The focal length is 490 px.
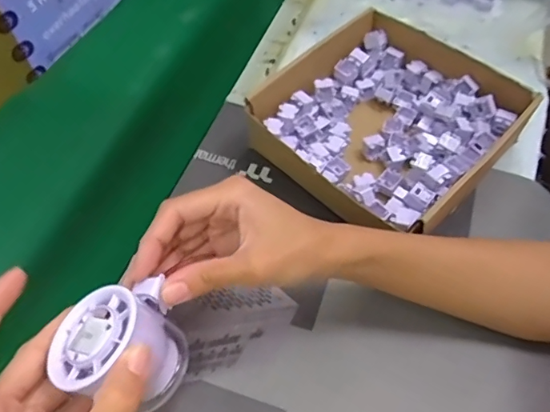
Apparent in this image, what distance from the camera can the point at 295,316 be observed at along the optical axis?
1.322 ft

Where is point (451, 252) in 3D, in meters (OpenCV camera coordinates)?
(0.131, 0.034, 0.355)

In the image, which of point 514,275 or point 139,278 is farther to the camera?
point 514,275

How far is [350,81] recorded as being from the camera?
533mm

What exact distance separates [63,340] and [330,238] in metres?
0.172

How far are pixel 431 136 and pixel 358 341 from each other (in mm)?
224

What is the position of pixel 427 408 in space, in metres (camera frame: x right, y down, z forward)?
(0.119, 0.157, 0.374)

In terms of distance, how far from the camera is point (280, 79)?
0.493 metres

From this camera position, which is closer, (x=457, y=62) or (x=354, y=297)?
(x=354, y=297)

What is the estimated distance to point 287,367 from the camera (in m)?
0.384

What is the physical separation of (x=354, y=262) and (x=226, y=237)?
0.291 ft

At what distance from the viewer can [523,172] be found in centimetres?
49.1

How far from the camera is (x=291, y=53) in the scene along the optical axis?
0.606 meters

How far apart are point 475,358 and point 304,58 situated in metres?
0.326

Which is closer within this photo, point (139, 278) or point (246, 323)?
point (139, 278)

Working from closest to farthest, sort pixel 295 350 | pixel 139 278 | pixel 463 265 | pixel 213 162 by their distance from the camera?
1. pixel 139 278
2. pixel 463 265
3. pixel 295 350
4. pixel 213 162

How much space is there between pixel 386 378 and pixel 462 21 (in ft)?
1.580

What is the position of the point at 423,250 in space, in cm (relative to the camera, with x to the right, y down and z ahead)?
(10.8, 3.2, 35.1)

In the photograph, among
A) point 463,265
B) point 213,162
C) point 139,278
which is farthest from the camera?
point 213,162

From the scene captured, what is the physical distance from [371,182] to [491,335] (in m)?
0.167

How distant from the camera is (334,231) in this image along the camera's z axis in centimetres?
33.3

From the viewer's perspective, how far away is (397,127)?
508 millimetres

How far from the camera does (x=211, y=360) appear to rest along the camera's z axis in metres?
0.387
